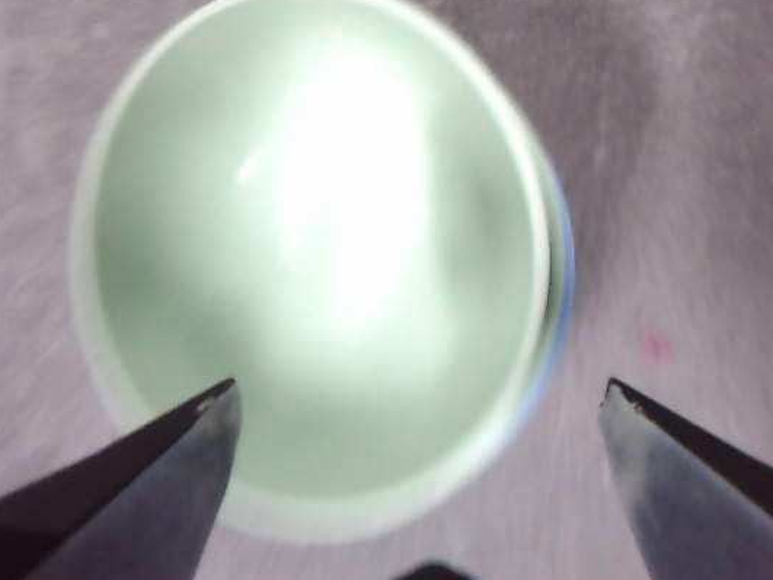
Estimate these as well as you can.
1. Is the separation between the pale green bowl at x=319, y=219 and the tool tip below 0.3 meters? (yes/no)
yes
